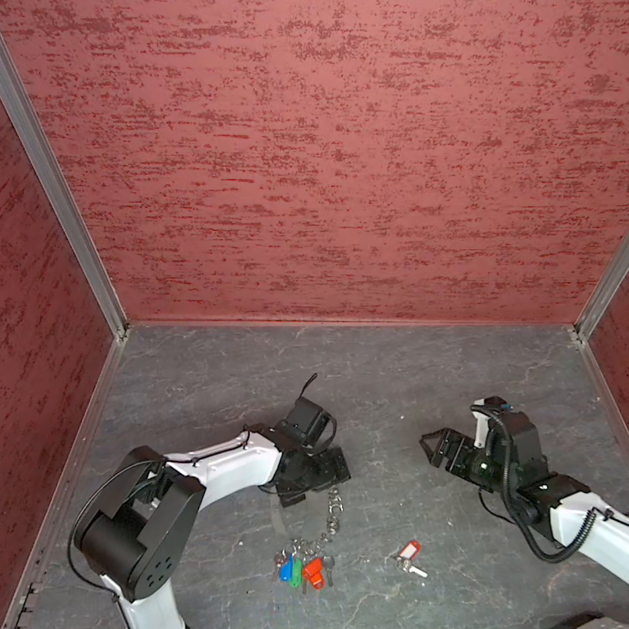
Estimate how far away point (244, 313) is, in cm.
125.4
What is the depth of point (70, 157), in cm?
94.3
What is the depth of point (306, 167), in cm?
94.4
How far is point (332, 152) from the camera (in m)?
0.918
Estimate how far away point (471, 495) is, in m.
0.949
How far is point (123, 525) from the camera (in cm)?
49.0
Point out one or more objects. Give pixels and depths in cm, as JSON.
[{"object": "red key tag with key", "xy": [411, 551], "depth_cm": 87.2}]
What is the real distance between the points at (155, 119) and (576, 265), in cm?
95.3
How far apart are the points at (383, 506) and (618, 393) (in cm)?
65.5
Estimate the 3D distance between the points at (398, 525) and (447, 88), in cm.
77.8
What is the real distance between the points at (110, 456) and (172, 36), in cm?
76.8
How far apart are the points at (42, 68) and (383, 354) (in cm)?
85.4
